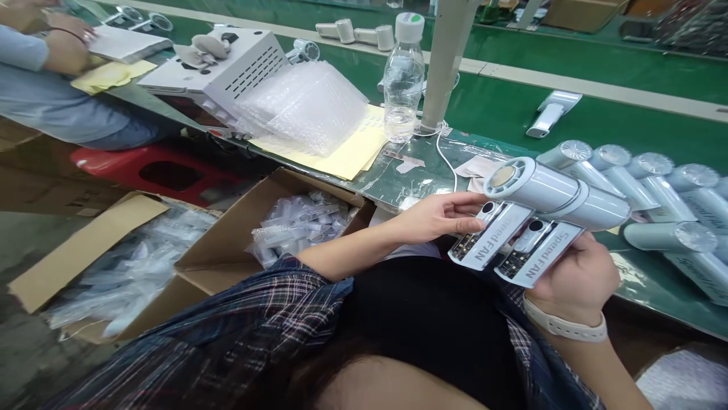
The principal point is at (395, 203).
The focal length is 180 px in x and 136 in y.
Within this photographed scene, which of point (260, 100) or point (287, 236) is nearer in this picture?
point (260, 100)

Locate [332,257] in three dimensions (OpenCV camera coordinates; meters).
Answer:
(-0.090, 0.101, 0.251)

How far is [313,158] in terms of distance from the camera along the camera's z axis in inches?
15.18

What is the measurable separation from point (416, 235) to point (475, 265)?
76mm

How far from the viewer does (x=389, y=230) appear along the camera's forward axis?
213 mm

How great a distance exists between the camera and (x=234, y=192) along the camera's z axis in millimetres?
1254

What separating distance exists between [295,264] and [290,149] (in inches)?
12.54

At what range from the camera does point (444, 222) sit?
191 millimetres

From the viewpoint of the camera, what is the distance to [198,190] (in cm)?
125.4

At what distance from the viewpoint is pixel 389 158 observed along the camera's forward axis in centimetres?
38.3

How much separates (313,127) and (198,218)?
939mm

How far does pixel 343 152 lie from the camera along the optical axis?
393 millimetres

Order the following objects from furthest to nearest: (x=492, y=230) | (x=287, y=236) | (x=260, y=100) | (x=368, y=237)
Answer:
1. (x=287, y=236)
2. (x=260, y=100)
3. (x=368, y=237)
4. (x=492, y=230)

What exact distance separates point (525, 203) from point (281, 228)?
2.902ft

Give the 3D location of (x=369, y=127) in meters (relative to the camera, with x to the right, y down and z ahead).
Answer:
(-0.060, -0.234, 0.415)

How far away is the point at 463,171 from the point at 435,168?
57 mm

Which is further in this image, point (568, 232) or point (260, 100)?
point (260, 100)

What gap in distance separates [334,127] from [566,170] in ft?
1.577

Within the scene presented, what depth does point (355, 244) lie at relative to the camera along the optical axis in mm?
237

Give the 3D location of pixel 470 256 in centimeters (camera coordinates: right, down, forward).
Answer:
(8.0, 7.5, 18.9)

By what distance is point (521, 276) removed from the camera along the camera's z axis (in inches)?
7.53

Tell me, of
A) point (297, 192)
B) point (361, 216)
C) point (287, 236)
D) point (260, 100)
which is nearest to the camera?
point (260, 100)
